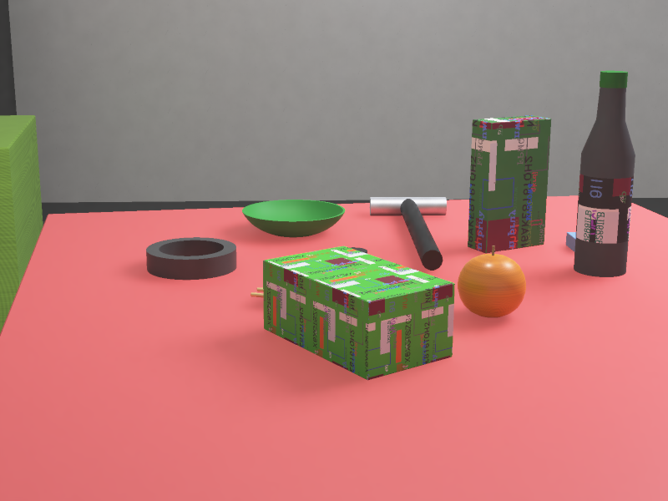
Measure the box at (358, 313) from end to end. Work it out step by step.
Actual span ≈ 19.0 cm
Opposite edges: (263, 281), (451, 345)
Apparent span = √((451 − 263)² + (345 − 281)²) = 199 px
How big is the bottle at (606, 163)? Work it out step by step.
Actual span ≈ 23.3 cm
Opposite edges: (598, 276), (614, 71)
Apparent span = √((614 − 598)² + (276 − 71)²) = 206 px
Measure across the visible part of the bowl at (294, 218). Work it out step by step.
Actual span ≈ 12.3 cm
Opposite edges: (246, 218), (340, 218)
Apparent span = 340 − 246 = 94 px
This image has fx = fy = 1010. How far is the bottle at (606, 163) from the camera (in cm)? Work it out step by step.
Distance = focal length × actual span / apparent span = 1010 × 23.3 / 206 = 114.2 cm
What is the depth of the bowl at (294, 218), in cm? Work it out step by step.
Distance = focal length × actual span / apparent span = 1010 × 12.3 / 94 = 132.2 cm
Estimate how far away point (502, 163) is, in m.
1.24
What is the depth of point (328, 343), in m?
0.89
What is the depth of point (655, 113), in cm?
464.8
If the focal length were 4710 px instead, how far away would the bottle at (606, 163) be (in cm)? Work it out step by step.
Distance = focal length × actual span / apparent span = 4710 × 23.3 / 206 = 532.7 cm
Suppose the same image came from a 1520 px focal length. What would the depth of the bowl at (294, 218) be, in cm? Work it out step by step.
Distance = focal length × actual span / apparent span = 1520 × 12.3 / 94 = 198.9 cm
